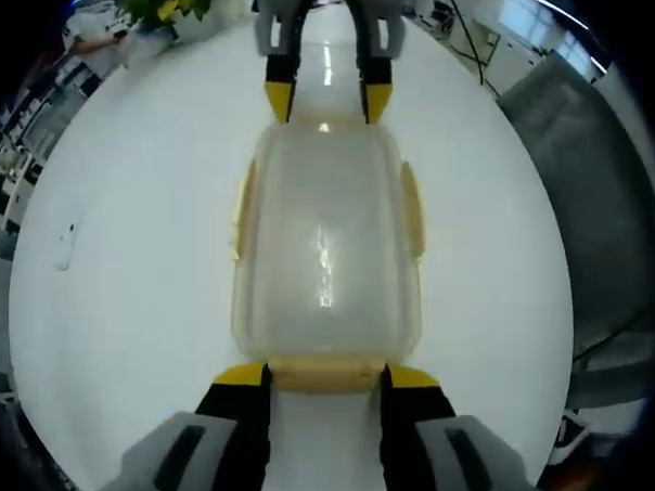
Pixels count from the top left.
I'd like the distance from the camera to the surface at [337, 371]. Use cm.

~10.3 centimetres

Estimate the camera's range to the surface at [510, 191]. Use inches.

~6.4 inches

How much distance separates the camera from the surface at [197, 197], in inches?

~6.2 inches

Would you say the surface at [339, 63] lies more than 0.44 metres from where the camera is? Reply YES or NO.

NO

